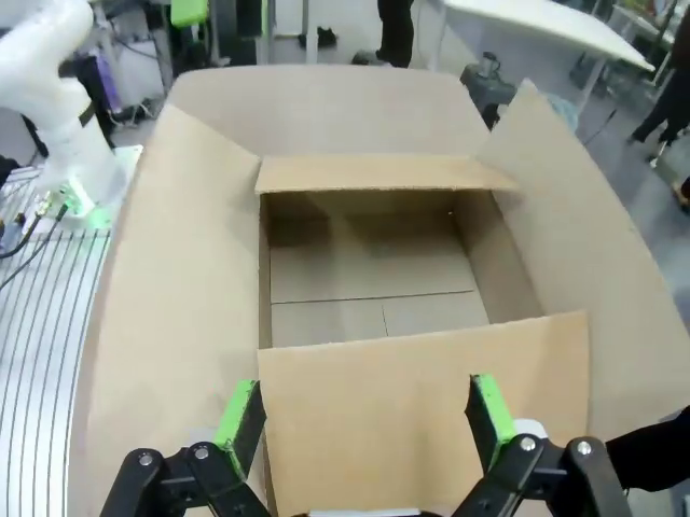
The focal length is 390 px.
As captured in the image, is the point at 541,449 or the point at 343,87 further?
the point at 343,87

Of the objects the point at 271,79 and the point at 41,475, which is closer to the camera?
the point at 41,475

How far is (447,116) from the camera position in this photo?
60.4cm

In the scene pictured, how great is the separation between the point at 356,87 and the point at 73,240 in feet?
2.054

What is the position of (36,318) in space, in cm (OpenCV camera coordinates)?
(-55.4, 8.6, 56.6)

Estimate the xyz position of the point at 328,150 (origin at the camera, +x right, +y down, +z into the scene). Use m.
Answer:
(-0.015, -0.179, 0.564)

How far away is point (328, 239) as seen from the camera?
1.610 ft

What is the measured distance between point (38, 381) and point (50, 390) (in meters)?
0.034

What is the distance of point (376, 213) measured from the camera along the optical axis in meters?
0.513

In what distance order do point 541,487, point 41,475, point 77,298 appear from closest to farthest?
point 541,487
point 41,475
point 77,298

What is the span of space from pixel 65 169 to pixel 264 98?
1.353 ft

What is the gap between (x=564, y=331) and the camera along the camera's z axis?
28.4 centimetres

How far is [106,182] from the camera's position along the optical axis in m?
0.677

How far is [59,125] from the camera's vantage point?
533mm

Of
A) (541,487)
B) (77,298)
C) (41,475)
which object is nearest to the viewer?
(541,487)

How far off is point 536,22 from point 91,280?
1351 millimetres

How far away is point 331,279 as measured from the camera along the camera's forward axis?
457mm

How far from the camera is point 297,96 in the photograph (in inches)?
26.03

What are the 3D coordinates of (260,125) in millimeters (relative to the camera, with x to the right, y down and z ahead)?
(-130, -242, 614)

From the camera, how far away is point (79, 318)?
575 millimetres

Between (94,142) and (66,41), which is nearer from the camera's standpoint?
(66,41)

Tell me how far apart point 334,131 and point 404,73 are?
0.240m

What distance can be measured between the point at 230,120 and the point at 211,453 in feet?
2.095
